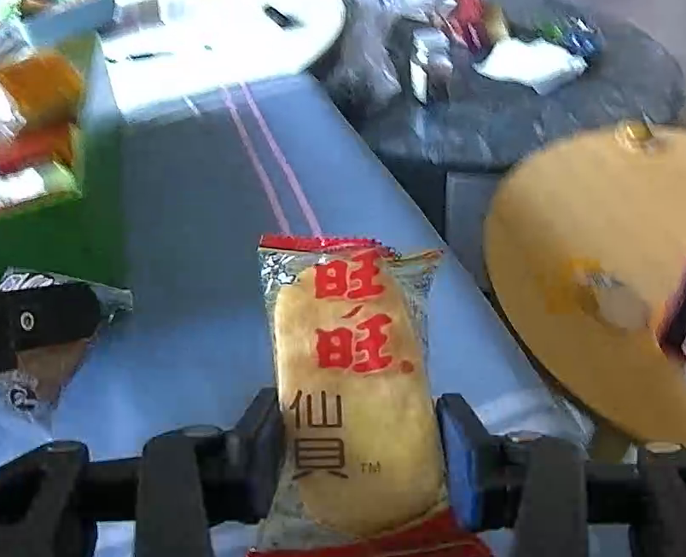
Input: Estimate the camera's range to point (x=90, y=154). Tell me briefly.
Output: From the viewpoint of this photo, point (x=90, y=154) is 260 millimeters away.
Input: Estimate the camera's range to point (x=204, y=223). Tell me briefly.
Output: From the viewpoint of this photo, point (x=204, y=223) is 307 millimeters away.
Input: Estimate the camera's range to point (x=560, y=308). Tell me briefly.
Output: From the viewpoint of this photo, point (x=560, y=308) is 389 millimeters away.
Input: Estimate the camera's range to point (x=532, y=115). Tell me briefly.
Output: From the viewpoint of this photo, point (x=532, y=115) is 708 millimeters away.
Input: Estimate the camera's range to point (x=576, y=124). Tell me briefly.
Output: From the viewpoint of this photo, point (x=576, y=124) is 694 millimeters away.
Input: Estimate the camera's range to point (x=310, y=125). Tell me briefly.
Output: From the viewpoint of this photo, point (x=310, y=125) is 370 millimeters away.
